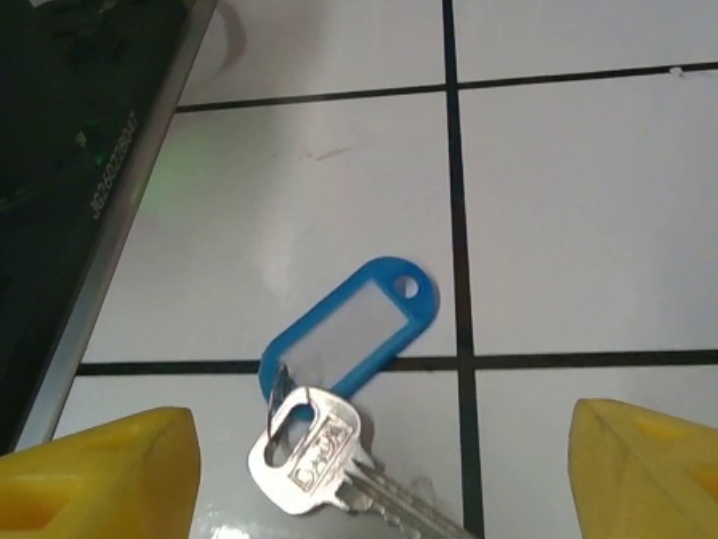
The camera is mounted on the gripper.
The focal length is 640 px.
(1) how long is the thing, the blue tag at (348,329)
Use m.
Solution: about 0.042 meters
